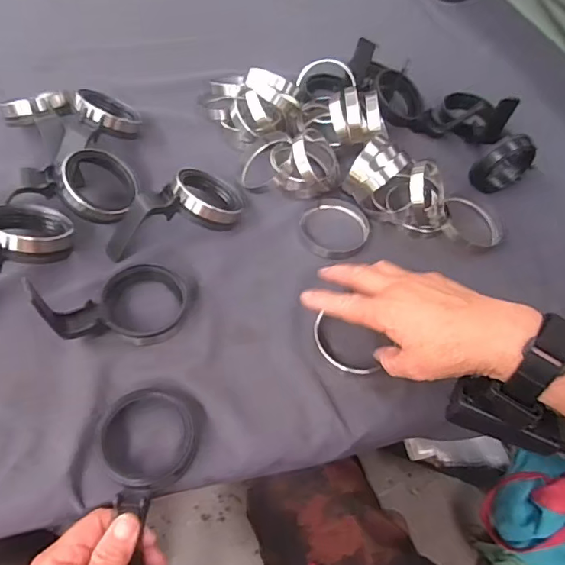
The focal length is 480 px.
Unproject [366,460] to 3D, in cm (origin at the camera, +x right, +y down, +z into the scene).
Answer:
(14.4, 30.6, 83.2)

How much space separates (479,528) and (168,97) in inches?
31.54

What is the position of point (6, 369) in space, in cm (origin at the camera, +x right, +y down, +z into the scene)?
(-21.5, 6.7, 37.6)

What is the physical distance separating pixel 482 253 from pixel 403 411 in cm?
20.8

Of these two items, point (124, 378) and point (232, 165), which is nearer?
point (124, 378)

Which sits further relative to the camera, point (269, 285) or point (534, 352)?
point (269, 285)

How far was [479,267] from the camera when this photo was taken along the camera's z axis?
1.656ft

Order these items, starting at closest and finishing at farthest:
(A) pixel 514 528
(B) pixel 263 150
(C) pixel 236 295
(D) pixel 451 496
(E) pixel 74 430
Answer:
(E) pixel 74 430 < (C) pixel 236 295 < (B) pixel 263 150 < (A) pixel 514 528 < (D) pixel 451 496

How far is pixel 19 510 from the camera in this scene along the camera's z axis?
12.84 inches

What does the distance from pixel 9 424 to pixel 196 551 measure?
499 mm

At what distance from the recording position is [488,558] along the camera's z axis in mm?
766

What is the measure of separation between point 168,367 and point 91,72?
0.43 metres

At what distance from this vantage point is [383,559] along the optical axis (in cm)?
40.1

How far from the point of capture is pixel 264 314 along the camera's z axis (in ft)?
1.41

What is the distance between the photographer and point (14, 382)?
371mm

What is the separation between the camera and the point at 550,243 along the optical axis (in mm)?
506

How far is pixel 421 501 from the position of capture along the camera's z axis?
2.651 feet

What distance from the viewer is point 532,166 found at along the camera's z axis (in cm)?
56.4

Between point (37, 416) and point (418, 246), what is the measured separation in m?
0.38

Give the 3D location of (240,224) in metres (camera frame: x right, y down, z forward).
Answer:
(-0.042, -0.058, 0.485)

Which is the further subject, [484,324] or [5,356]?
[5,356]

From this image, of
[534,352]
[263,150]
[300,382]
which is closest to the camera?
[534,352]

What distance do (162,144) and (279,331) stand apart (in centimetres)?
26.8
